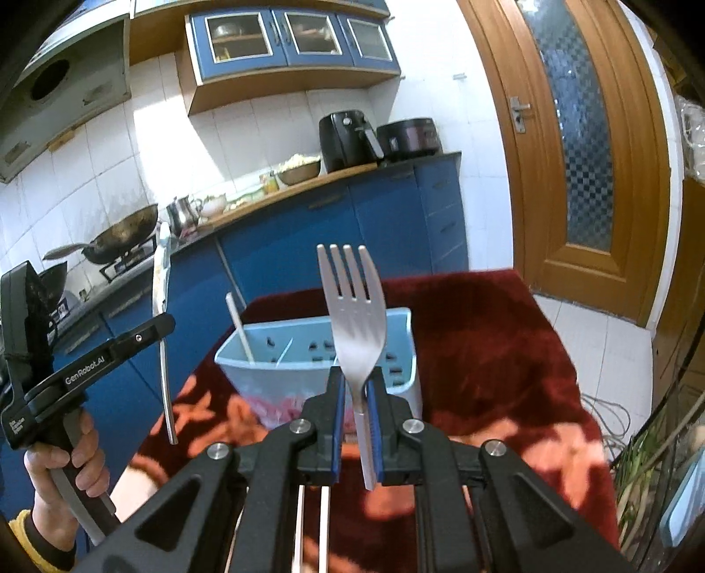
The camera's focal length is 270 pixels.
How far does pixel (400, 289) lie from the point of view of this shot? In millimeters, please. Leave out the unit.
483
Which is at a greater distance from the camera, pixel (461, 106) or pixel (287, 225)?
pixel (461, 106)
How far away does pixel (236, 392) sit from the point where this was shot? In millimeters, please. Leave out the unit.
366
